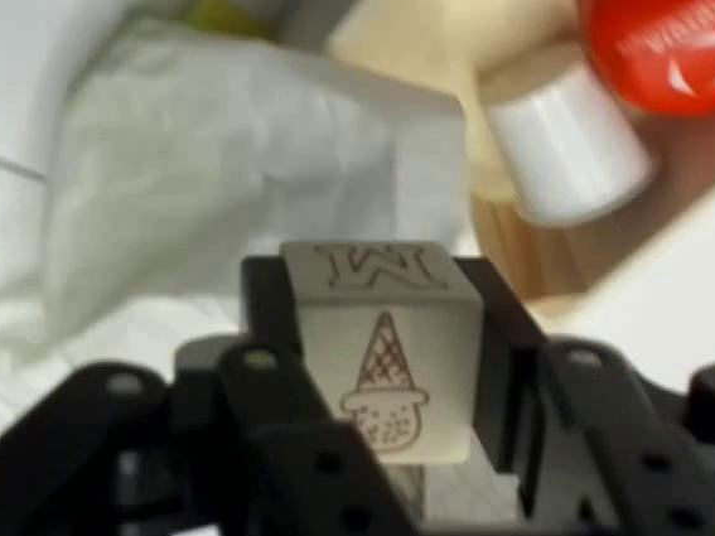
(1) Measure how far point 418,357 and point 295,68 are from each other. [centimeters] Number only.
Solution: 11.9
(2) What distance separates point 295,68 from the camera, in centimeters? Number only.
Solution: 24.7
(3) Distance from point 576,33 to point 666,124, in centimeters? Number only.
Solution: 4.0
(4) Give me the range from the camera to point 418,357. [centimeters] Number only.
Solution: 15.3
